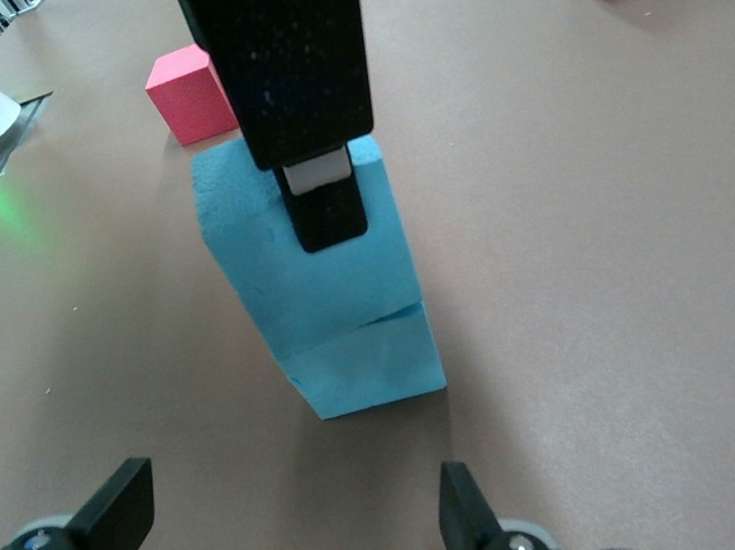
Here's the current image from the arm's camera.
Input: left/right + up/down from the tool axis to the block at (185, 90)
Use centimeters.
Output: Roughly 11.4 cm left and 20.4 cm up.
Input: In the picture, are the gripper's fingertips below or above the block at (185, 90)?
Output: The gripper's fingertips appear below the block at (185, 90) in the picture.
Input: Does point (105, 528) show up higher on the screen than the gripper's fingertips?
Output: No.
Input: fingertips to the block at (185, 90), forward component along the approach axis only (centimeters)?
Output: Around 28.1 cm to go.
